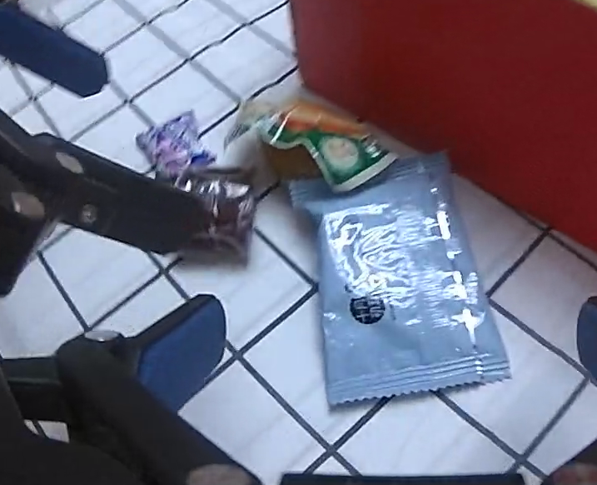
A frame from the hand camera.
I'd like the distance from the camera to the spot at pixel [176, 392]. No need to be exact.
approximately 112 millimeters
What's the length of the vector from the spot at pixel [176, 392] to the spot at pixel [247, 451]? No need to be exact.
approximately 98 millimeters
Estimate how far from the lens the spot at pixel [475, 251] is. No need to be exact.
approximately 229 millimeters
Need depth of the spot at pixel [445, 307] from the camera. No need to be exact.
approximately 204 millimeters
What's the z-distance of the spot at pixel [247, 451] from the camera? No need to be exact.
approximately 200 millimeters
